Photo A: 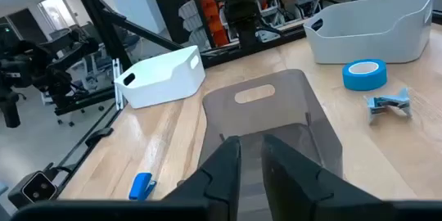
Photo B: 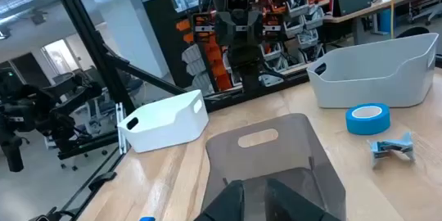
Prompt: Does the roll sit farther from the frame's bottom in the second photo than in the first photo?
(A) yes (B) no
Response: (B) no

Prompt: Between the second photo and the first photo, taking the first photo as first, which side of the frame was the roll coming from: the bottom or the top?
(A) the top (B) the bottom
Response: (A) the top

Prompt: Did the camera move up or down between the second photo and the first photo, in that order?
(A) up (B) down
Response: (B) down

